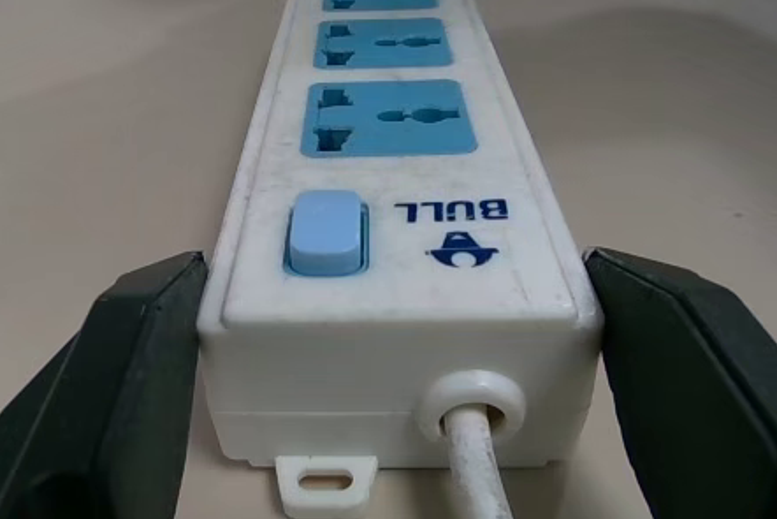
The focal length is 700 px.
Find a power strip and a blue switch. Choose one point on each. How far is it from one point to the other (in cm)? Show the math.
Power strip: pixel (399, 282), depth ≈ 9.6 cm
Blue switch: pixel (329, 217), depth ≈ 10.4 cm
Difference in the image plane ≈ 1.3 cm
Depth difference = 10.4 − 9.6 = 0.8 cm
Straight-line distance = √(difference in the image plane² + depth difference²) = √(1.3² + 0.8²) = 1.5 cm
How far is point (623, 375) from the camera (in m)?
0.088
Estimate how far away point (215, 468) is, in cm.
10.8
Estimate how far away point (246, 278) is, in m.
0.100
